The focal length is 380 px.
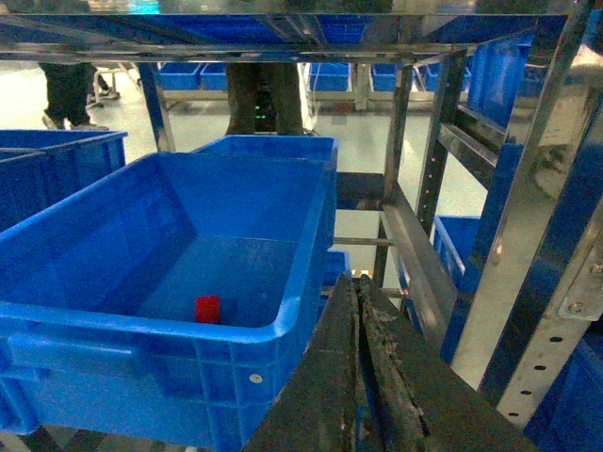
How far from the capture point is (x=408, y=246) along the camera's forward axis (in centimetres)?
74.3

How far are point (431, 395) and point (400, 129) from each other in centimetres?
101.4

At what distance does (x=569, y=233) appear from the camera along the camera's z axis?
0.334 meters

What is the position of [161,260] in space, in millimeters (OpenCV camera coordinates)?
(-252, 45, 652)

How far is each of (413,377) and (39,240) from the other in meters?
0.488

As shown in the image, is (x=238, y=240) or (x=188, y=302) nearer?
(x=188, y=302)

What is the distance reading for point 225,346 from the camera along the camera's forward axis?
273mm

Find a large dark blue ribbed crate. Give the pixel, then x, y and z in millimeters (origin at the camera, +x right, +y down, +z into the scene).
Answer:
[142, 330], at (-115, 67, 264)

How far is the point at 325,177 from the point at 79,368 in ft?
1.370

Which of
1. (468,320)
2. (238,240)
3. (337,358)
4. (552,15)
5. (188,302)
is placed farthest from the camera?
(238,240)

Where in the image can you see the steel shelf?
(546, 282)

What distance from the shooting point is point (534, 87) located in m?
0.252

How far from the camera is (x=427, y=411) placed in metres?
0.059

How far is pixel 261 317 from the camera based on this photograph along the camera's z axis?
0.534 meters

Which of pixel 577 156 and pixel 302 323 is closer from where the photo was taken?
pixel 577 156

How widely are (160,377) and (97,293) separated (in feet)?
1.016

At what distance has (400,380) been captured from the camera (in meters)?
0.066

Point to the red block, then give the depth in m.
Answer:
[206, 309], 0.494 m

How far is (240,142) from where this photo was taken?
1054 millimetres

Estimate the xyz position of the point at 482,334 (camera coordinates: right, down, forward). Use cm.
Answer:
(17.1, 9.8, 36.8)
